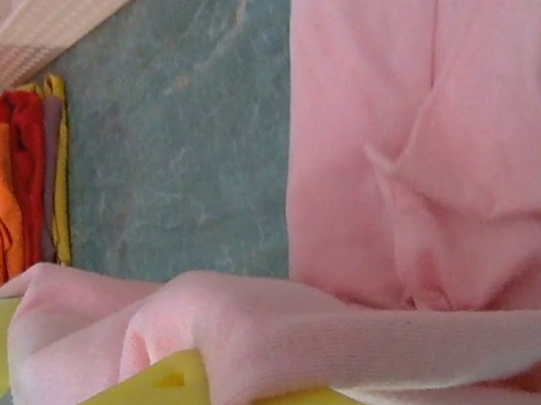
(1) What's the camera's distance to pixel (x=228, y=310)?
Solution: roughly 8.9 cm
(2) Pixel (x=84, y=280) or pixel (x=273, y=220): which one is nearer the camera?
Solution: pixel (x=84, y=280)
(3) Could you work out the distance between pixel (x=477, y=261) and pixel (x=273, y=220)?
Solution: roughly 12.8 cm
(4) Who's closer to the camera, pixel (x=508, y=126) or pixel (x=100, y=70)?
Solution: pixel (x=508, y=126)
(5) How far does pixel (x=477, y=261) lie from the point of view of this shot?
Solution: roughly 22.3 cm
